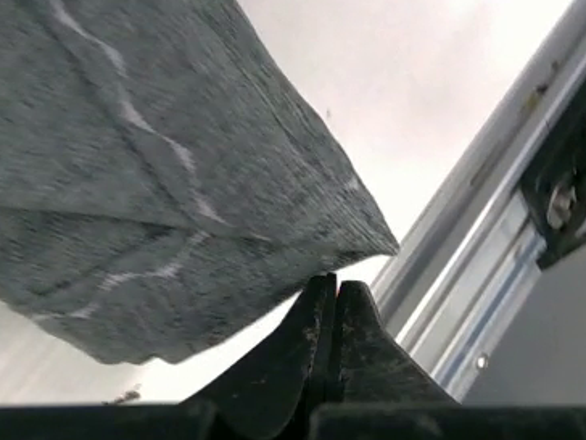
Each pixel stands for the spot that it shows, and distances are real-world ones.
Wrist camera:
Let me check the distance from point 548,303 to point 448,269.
12.9 centimeters
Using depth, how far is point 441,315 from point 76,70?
23.3 centimeters
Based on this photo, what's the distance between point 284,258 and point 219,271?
1.5 centimeters
